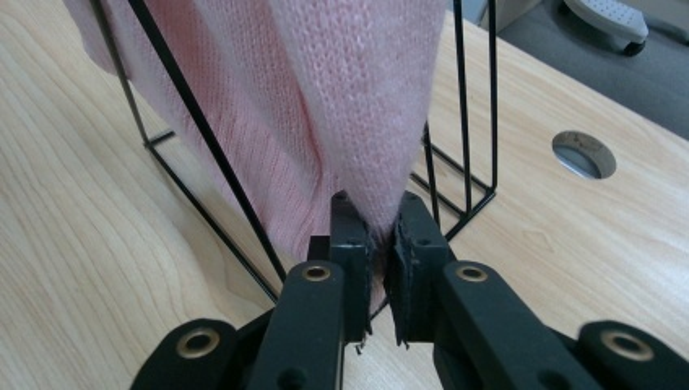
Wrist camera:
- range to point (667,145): 290 mm.
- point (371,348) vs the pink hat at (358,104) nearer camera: The pink hat at (358,104).
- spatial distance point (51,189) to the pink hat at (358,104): 242 mm.
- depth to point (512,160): 268 mm.
